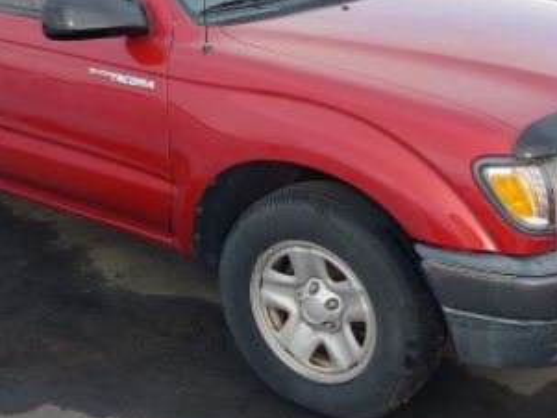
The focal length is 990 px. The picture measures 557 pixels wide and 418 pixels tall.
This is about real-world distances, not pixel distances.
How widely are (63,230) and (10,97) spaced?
48.3 inches

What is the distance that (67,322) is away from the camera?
4111mm

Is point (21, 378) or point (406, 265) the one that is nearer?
point (406, 265)

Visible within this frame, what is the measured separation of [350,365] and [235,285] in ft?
1.54

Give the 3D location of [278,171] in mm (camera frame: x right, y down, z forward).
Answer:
(0, -131, 3408)

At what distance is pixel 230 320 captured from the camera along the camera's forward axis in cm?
348

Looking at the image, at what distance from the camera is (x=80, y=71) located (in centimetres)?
367

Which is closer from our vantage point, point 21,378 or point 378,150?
point 378,150

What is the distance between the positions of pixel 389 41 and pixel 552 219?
0.84 metres

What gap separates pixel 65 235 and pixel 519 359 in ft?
8.90

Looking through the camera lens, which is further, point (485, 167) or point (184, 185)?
point (184, 185)

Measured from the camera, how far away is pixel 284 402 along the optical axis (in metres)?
3.50

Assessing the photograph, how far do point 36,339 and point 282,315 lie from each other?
1156 millimetres

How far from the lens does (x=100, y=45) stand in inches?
142

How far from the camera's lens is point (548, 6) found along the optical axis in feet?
12.6

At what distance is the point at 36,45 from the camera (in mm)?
3798

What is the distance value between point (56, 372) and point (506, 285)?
178 centimetres

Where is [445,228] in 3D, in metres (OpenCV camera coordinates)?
(0.47, 0.05, 2.85)

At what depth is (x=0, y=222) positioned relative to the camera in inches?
204

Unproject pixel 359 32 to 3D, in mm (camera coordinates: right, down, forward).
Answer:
(279, -605, 3380)

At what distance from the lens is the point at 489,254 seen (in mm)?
2836
